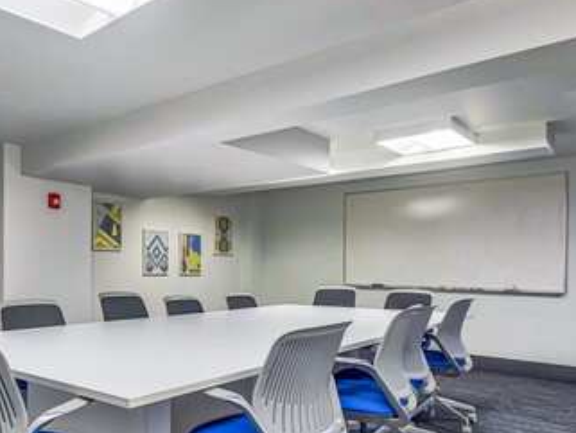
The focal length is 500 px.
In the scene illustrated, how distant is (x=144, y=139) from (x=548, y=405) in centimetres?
422

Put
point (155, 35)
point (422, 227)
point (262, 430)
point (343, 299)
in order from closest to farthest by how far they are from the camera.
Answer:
point (262, 430), point (155, 35), point (343, 299), point (422, 227)

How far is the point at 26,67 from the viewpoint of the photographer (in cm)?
293

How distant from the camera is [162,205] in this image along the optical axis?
692 cm

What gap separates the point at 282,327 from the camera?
3429 mm

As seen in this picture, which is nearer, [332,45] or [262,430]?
[262,430]

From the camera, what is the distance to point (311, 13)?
2534mm

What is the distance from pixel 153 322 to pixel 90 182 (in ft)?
7.41

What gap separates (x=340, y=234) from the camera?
7.53 metres

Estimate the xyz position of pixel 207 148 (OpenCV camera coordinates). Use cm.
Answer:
(-68, -54, 408)

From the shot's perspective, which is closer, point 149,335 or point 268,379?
point 268,379

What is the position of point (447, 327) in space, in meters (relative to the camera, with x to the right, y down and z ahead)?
(1.14, 0.84, 3.79)

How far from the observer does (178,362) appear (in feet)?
6.84

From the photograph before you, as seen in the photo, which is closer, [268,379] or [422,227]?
[268,379]

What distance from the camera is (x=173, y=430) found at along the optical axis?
292 centimetres

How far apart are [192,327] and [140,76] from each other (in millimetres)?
1694

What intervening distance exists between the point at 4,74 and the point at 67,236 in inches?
95.9

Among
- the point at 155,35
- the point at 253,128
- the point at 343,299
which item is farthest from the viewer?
the point at 343,299

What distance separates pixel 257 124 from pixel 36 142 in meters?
2.48

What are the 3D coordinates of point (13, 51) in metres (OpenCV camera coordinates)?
(-1.54, -0.92, 2.70)

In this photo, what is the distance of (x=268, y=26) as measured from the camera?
2635mm

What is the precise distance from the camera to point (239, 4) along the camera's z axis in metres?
2.40

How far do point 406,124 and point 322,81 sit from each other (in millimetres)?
1712
